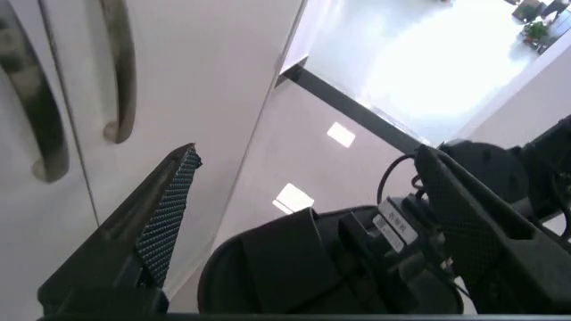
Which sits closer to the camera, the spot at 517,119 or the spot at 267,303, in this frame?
The spot at 267,303

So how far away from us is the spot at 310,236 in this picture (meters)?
0.298 meters

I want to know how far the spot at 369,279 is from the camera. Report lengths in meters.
0.279 meters

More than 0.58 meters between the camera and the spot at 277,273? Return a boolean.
False

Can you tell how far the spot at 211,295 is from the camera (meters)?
0.285 meters

